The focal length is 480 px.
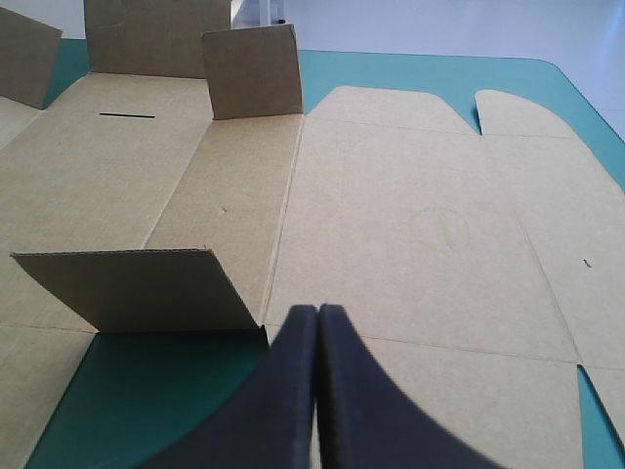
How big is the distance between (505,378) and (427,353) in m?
0.043

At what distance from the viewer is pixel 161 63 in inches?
22.90

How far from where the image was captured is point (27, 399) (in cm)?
25.4

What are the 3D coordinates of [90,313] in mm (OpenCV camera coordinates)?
(-122, 56, 268)

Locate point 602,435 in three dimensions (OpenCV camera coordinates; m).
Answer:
(0.145, 0.111, 0.242)

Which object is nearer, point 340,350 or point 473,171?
point 340,350

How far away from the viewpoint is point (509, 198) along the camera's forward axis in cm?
40.0

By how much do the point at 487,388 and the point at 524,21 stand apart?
71.9cm

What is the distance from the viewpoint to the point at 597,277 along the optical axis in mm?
329

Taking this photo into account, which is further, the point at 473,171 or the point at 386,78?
the point at 386,78

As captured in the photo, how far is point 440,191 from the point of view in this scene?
407mm

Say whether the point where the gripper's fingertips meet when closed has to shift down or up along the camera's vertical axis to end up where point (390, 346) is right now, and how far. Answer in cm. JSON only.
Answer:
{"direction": "down", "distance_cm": 4.6}

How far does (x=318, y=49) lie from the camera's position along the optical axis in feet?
2.264

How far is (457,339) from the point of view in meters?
0.287

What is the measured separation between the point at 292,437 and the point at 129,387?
0.736 ft

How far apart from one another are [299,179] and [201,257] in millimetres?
210

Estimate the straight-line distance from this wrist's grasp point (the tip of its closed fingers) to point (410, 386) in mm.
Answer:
162

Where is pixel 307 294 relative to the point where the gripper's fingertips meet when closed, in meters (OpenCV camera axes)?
(-0.004, 0.022, 0.191)

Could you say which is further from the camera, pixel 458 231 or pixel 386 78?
pixel 386 78

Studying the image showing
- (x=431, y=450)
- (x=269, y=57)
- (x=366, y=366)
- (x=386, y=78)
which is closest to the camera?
(x=431, y=450)

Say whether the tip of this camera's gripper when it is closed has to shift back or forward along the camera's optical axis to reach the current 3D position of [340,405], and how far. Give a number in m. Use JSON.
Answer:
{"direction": "back", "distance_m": 0.046}

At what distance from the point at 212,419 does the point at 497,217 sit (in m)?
0.349

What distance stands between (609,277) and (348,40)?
51.6 cm

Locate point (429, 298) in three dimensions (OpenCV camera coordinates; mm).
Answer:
(76, 56, 312)

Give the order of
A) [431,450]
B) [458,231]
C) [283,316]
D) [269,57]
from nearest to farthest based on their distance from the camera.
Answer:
[431,450]
[283,316]
[458,231]
[269,57]

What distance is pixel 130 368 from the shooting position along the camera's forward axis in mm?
269

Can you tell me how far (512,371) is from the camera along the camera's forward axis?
27.0cm
